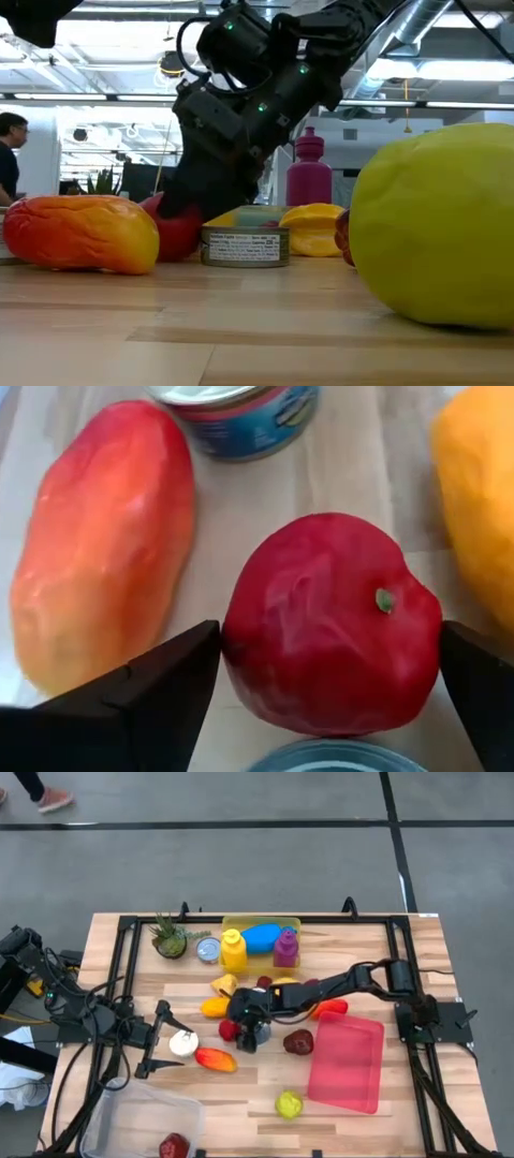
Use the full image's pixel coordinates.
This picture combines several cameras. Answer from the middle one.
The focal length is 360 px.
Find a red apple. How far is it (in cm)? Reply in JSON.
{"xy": [327, 624], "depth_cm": 8.5}
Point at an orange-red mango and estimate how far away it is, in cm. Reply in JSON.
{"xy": [103, 541], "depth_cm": 12.3}
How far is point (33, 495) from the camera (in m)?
0.20
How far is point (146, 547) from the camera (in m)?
0.13
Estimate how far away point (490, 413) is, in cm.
11.7
